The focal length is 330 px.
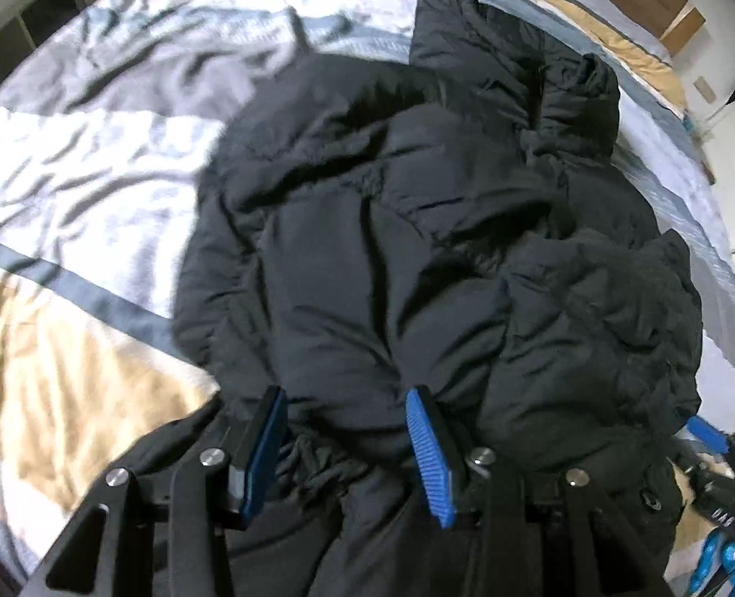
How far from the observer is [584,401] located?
0.410ft

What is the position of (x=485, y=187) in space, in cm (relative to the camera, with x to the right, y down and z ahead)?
(5.8, -5.4, 15.0)

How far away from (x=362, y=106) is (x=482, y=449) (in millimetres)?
184

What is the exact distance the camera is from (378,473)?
154 millimetres

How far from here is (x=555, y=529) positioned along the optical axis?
0.180 ft

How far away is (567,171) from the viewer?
0.27 m

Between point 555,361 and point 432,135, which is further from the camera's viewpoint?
point 432,135

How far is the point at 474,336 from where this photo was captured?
0.14m

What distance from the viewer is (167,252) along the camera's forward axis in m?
0.20

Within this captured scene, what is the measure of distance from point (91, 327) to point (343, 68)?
25.6 cm

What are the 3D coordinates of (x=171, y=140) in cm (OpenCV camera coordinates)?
(-16.9, -14.1, 23.1)

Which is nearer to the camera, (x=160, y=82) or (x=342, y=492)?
(x=342, y=492)

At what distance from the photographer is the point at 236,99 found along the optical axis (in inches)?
10.07

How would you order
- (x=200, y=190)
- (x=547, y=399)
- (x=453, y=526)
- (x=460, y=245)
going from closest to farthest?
(x=453, y=526) → (x=547, y=399) → (x=460, y=245) → (x=200, y=190)

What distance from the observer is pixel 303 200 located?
0.517 feet

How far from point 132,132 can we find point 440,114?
0.27 metres

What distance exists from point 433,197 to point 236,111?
216mm

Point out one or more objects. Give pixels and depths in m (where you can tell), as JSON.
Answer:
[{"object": "bed cover", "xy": [55, 185]}, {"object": "large black puffer jacket", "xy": [407, 246], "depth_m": 0.148}]
